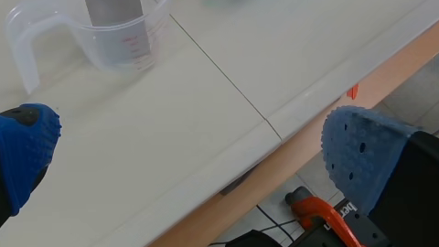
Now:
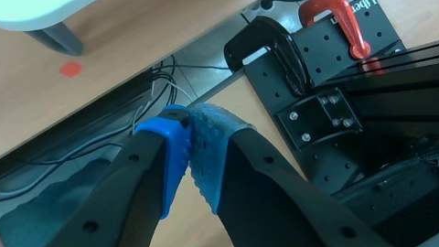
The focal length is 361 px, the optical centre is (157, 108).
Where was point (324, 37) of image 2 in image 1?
[322, 245]
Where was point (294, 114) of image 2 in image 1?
out of view
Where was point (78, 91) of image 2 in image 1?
out of view
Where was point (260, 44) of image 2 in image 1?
out of view
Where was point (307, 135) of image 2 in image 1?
out of view
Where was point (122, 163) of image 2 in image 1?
on the gripper
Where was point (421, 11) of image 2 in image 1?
hidden
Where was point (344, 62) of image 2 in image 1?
out of view
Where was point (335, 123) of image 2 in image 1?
out of view
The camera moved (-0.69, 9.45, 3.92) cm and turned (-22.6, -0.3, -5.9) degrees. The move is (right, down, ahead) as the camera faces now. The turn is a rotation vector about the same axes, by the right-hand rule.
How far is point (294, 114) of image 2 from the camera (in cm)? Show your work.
In image 1: out of view, so can't triangulate
Depth: about 42.7 cm
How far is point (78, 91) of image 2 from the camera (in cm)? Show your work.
In image 1: out of view, so can't triangulate
Depth: about 46.4 cm
